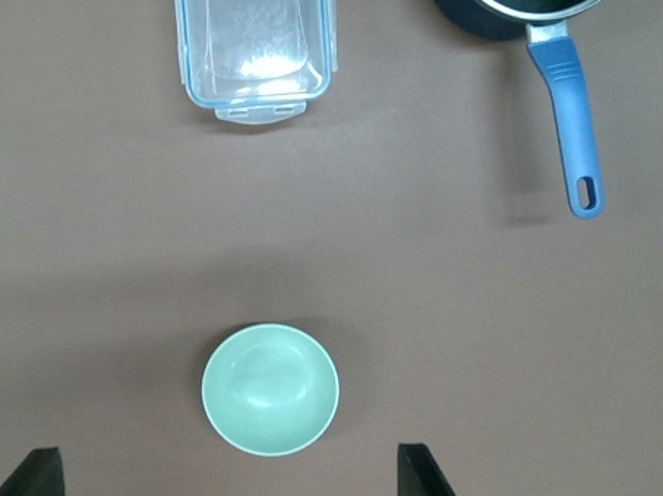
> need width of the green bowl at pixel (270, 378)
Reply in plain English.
From the image, the width of the green bowl at pixel (270, 378) is estimated at 13.8 cm.
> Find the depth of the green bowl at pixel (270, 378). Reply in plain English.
The green bowl at pixel (270, 378) lies at roughly 60.0 cm from the camera.
